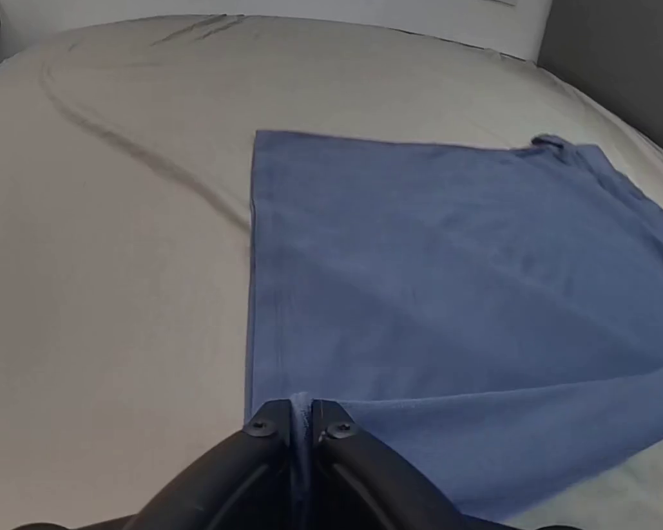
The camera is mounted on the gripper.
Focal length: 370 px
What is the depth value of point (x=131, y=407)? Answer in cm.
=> Approximately 20.2 cm.
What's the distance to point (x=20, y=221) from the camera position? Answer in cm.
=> 29.1 cm.
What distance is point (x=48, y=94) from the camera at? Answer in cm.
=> The depth is 51.4 cm.
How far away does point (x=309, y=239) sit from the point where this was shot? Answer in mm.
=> That's 322 mm.
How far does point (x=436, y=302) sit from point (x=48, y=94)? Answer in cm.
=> It's about 75.8 cm.
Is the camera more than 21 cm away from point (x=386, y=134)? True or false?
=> true
